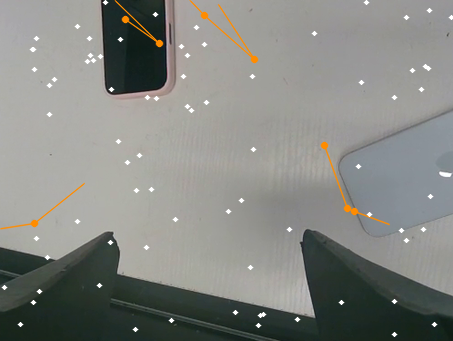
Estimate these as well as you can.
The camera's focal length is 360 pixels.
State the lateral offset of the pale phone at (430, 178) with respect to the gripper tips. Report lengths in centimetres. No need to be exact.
Right: 16 centimetres.
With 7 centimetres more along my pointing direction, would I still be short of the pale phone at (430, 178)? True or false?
True.
